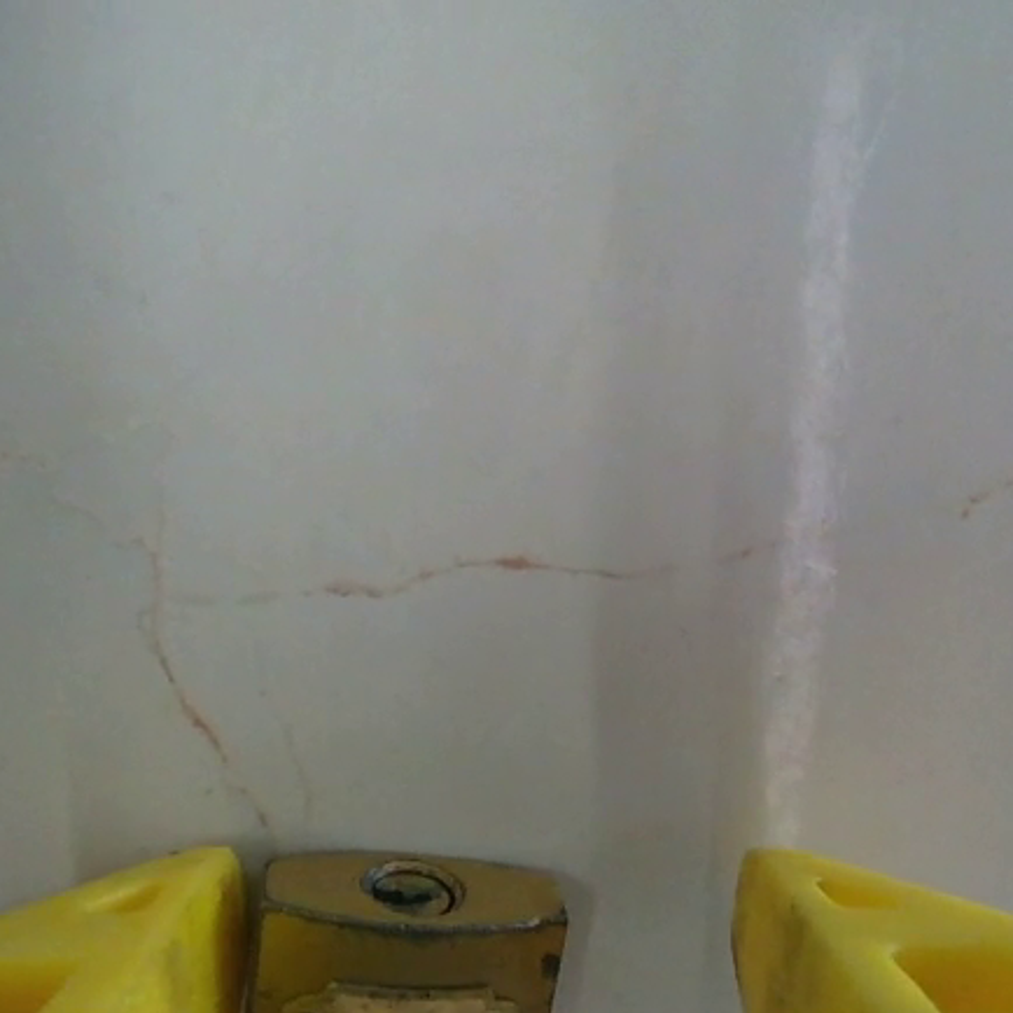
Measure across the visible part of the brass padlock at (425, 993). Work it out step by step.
Physical size ≈ 2.8 cm
Edge pixels: (256, 983), (549, 1002)
Size in pixels = √((549 - 256)² + (1002 - 983)²) = 294 px
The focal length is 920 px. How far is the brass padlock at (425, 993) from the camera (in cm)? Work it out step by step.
Distance = focal length × physical size / size in pixels = 920 × 2.8 / 294 = 8.8 cm
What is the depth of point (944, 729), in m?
0.10
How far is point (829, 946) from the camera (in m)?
0.07
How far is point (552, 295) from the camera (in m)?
0.08
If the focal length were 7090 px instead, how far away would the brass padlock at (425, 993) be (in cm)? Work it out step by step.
Distance = focal length × physical size / size in pixels = 7090 × 2.8 / 294 = 67.5 cm
